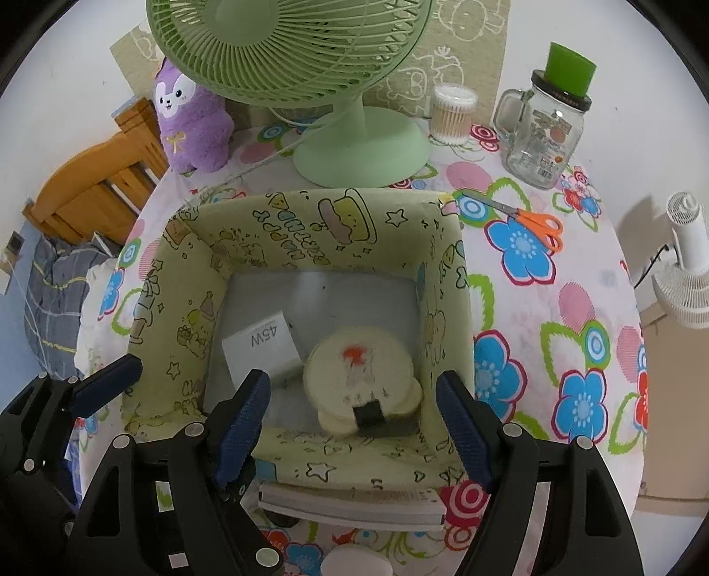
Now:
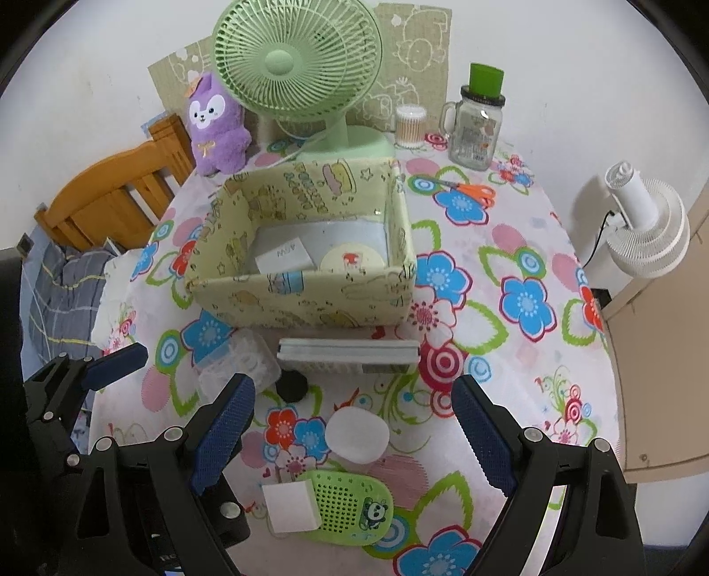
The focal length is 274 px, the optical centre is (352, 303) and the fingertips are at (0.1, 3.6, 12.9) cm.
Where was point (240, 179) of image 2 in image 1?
[189, 218]
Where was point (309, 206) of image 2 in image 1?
[300, 256]
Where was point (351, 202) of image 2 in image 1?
[367, 255]
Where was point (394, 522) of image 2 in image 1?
out of view
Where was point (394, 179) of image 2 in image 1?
[449, 240]
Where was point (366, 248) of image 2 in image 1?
[382, 336]
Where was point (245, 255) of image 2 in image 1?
[212, 327]
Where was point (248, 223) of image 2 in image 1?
[213, 277]
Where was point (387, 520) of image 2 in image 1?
out of view
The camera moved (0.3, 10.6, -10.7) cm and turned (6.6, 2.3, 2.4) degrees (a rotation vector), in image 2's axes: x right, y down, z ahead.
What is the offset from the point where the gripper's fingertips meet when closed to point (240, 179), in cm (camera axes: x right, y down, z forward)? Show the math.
Match in image 1: (189, 218)
Lens distortion: too large to triangulate
Estimated depth ~ 27.5 cm
Right of the camera ~ -13.0 cm
Down from the camera ~ -14.4 cm
From the fingertips = (right, down, depth) - fingertips = (-13.0, -14.4, 27.5) - (0.1, 3.6, 12.9) = (-13.1, -18.0, 14.6) cm
Is that point where the fingertips would close? no
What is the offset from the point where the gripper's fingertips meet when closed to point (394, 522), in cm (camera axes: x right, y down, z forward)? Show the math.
Match in image 1: out of view, so can't triangulate
Estimated depth ~ 18.3 cm
Right of the camera ~ 3.7 cm
Down from the camera ~ 19.5 cm
From the fingertips = (right, down, depth) - fingertips = (3.7, 19.5, 18.3) - (0.1, 3.6, 12.9) = (3.6, 15.9, 5.4) cm
Is that point where the fingertips would close? no
